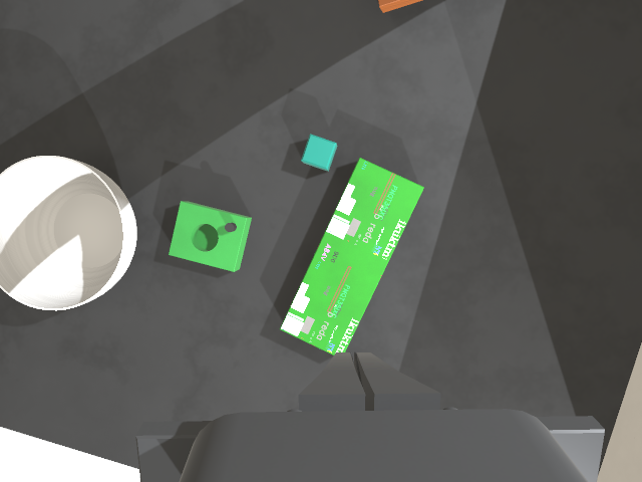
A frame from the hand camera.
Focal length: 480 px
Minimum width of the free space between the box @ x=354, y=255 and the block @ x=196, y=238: 6.2 cm
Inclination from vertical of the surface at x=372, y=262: 90°
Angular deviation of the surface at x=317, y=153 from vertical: 90°
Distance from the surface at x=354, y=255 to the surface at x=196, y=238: 15.6 cm
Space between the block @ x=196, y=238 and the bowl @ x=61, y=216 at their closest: 3.0 cm
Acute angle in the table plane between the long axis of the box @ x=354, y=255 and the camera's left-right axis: 65°
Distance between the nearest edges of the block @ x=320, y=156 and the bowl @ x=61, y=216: 16.0 cm
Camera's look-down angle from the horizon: 85°
